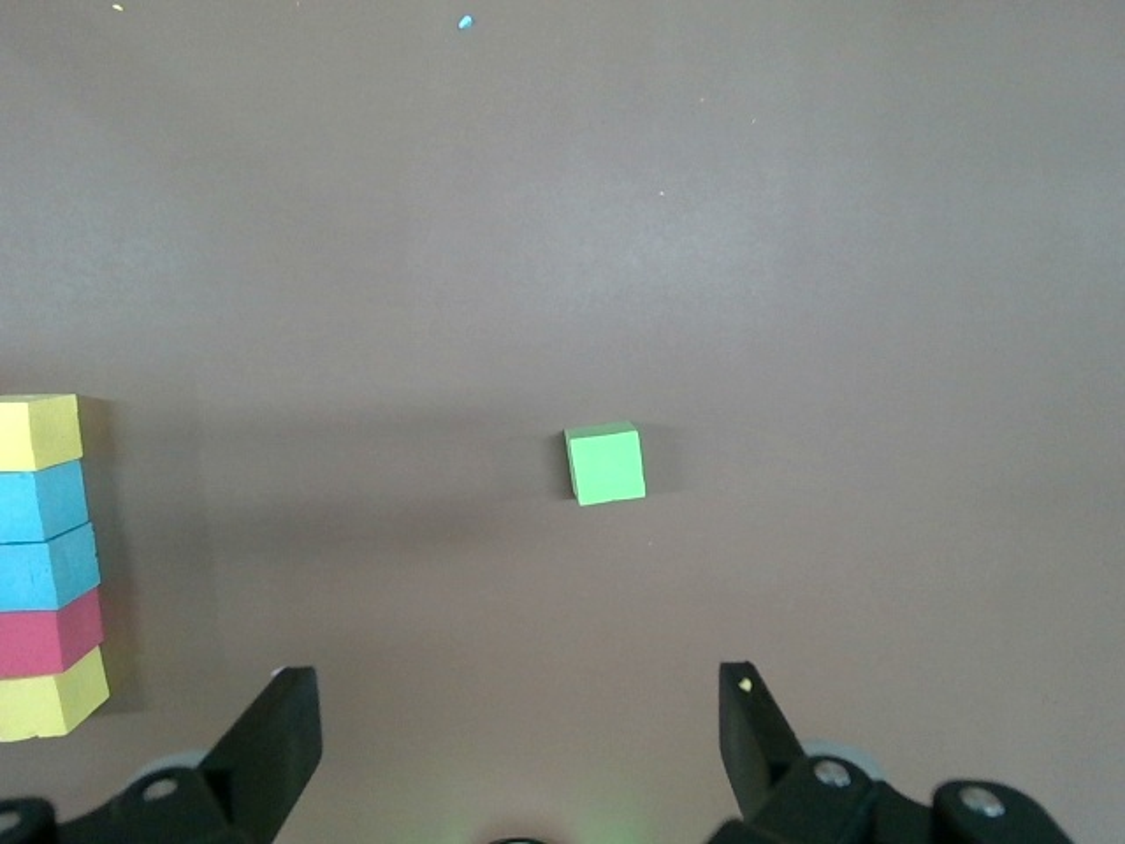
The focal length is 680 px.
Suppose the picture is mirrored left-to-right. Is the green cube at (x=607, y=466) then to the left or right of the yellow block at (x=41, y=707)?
left
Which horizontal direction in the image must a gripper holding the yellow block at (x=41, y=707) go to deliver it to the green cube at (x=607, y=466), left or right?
right
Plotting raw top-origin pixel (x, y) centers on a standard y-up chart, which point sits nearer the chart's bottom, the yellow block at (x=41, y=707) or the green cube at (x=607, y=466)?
the green cube
